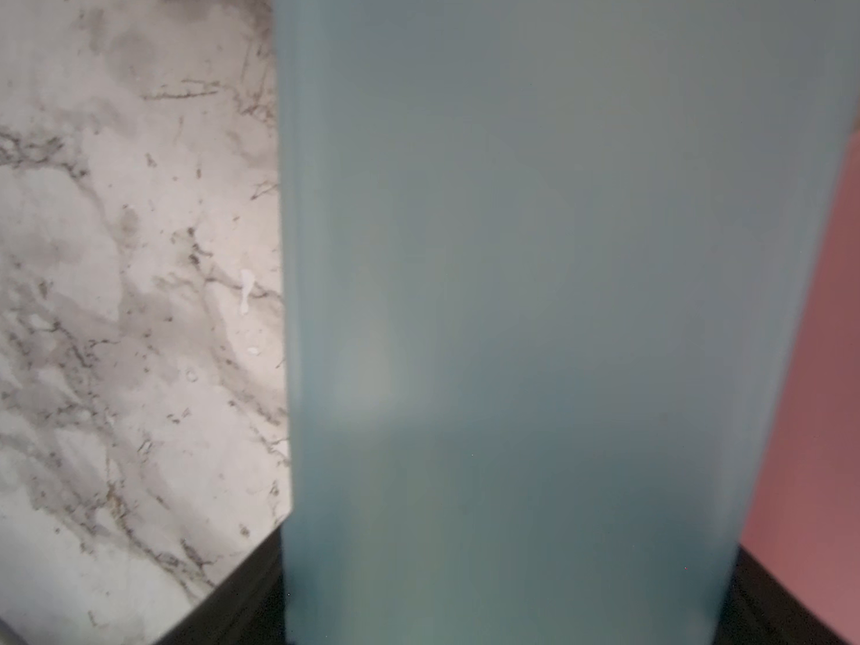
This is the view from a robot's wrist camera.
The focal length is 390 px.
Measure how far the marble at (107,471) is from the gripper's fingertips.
About 19 cm straight-line.

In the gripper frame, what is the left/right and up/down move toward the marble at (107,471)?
It's 17 cm left and 5 cm down in the gripper's frame.

